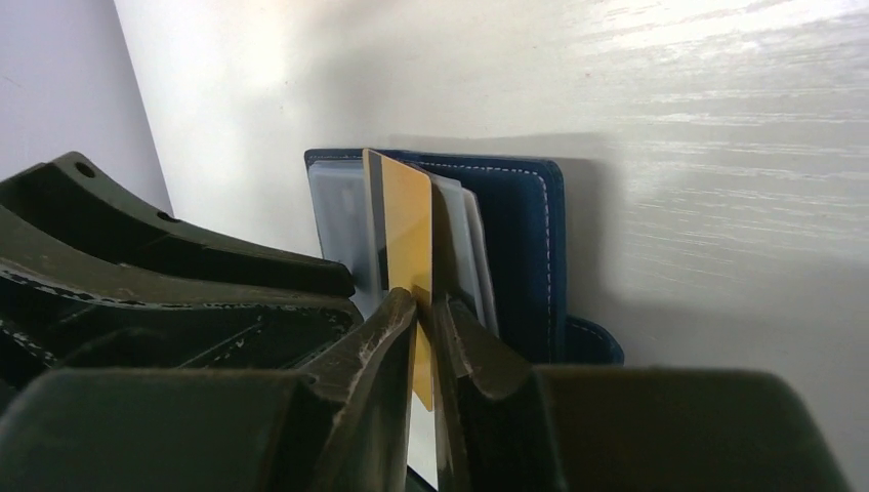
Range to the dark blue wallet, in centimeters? 12.1
